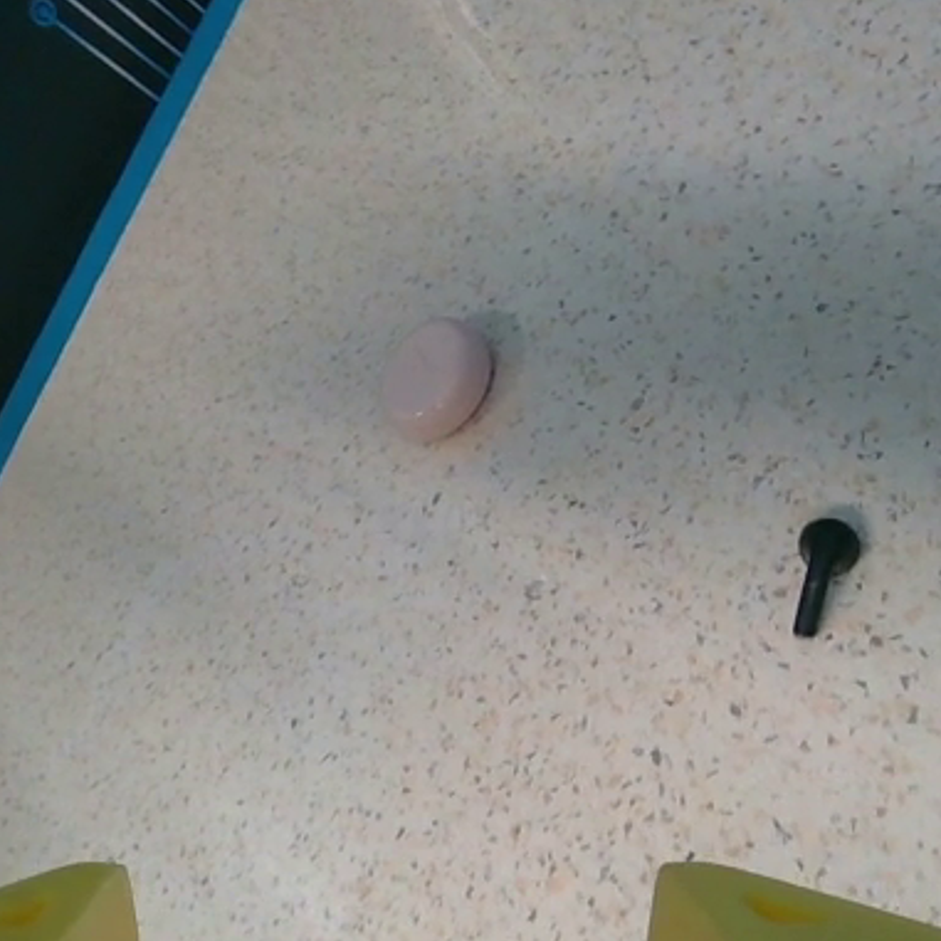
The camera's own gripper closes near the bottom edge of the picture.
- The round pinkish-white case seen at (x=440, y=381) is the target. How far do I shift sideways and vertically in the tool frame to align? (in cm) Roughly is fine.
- Move 2cm right and 3cm down.
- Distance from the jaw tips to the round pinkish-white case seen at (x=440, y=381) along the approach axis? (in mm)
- Looks like 287mm.
